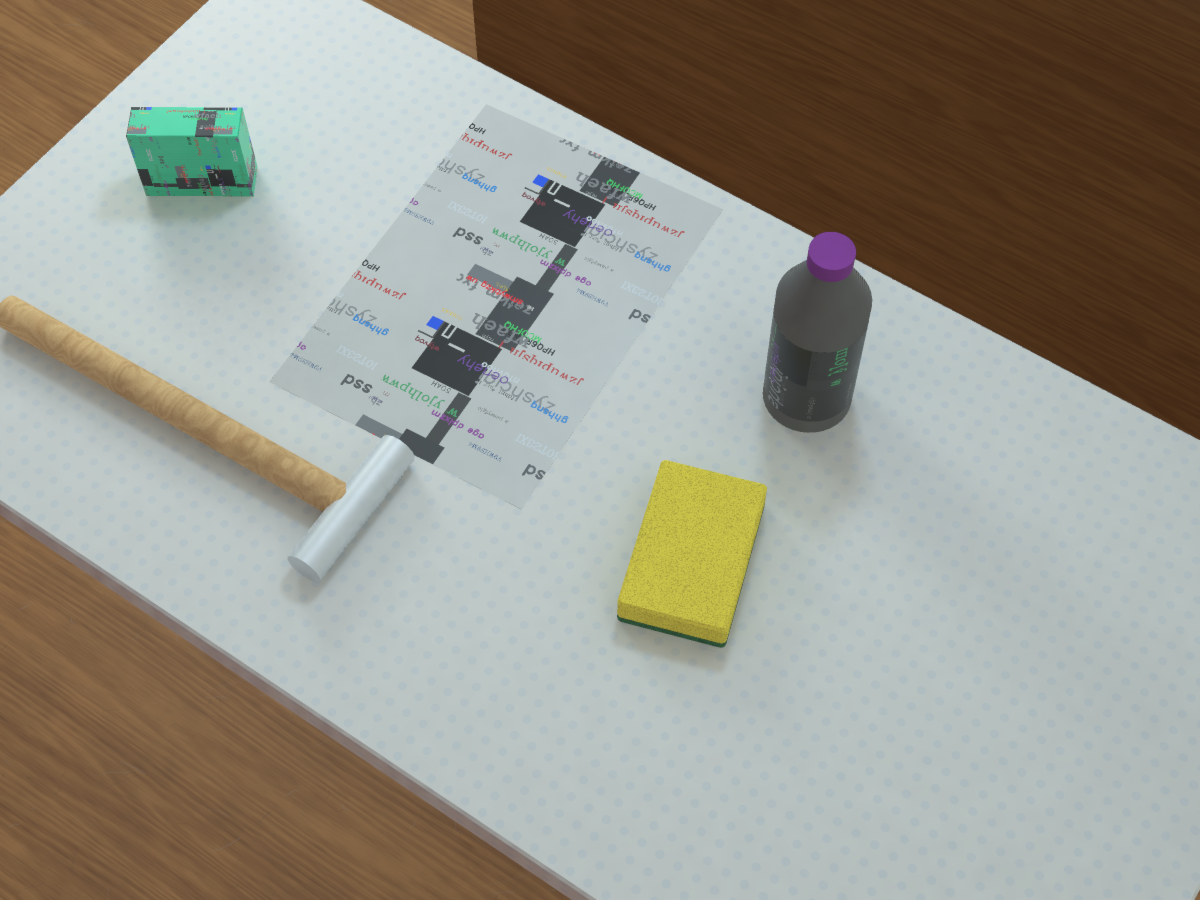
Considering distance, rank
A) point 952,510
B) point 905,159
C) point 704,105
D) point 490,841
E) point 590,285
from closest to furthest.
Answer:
point 490,841 → point 952,510 → point 590,285 → point 905,159 → point 704,105

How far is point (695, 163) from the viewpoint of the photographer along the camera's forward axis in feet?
6.272

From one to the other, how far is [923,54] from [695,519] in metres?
0.563

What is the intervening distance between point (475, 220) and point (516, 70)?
0.618 meters

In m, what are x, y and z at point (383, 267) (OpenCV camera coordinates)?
(-0.161, -0.135, 1.382)

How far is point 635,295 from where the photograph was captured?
1369 millimetres

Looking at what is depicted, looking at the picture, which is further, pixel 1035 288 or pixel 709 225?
pixel 1035 288

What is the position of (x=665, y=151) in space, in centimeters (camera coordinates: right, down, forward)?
(6.8, -30.9, 192.7)

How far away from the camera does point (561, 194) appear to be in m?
1.416

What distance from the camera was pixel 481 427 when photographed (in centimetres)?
131.2

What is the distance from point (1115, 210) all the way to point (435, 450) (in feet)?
2.178

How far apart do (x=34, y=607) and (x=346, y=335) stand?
87.8 centimetres

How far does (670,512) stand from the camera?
124.6 cm

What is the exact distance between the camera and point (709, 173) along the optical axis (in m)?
1.910

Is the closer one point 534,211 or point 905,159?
point 534,211

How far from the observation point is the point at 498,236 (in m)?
1.397

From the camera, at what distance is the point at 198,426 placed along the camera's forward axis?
128.6 cm
